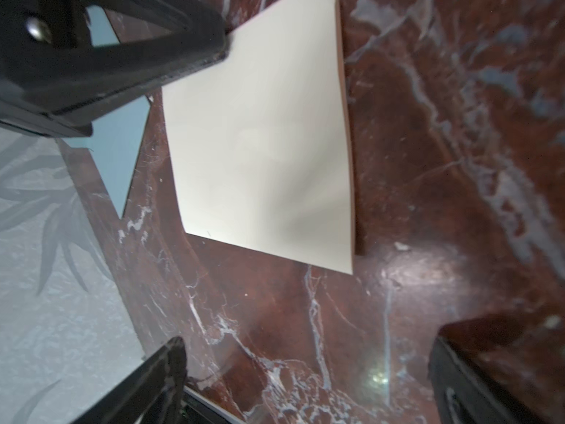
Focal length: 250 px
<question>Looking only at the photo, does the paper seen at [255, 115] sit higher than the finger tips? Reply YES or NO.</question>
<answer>YES.</answer>
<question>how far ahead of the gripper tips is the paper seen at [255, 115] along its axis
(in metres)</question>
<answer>Around 0.066m.</answer>
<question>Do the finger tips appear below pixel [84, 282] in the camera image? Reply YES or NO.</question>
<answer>YES.</answer>
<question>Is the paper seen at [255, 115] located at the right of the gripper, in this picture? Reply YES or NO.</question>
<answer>NO.</answer>
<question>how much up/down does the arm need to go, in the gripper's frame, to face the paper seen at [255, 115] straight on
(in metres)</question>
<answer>Up: 0.071m.</answer>
